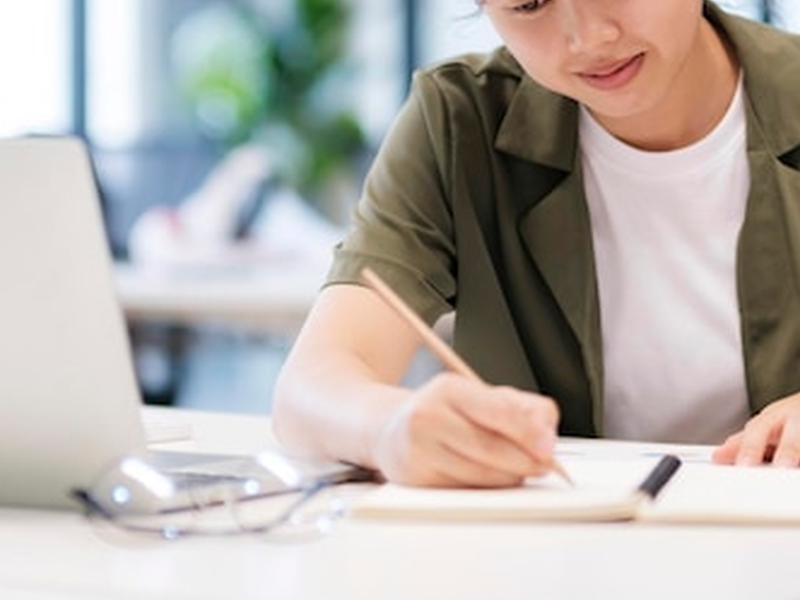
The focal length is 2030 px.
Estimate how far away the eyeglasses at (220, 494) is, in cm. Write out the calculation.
Opposite edges: (102, 475), (368, 480)
Actual size ≈ 15.8 cm
Size in pixels = √((368 − 102)² + (480 − 475)²) = 266 px
Depth = focal length × actual size / size in pixels = 2030 × 15.8 / 266 = 120.6 cm
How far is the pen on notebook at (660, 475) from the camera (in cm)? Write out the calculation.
Opposite edges: (676, 455), (643, 497)
Actual size ≈ 3.5 cm
Size in pixels = √((676 − 643)² + (497 − 455)²) = 53 px
Depth = focal length × actual size / size in pixels = 2030 × 3.5 / 53 = 134.1 cm
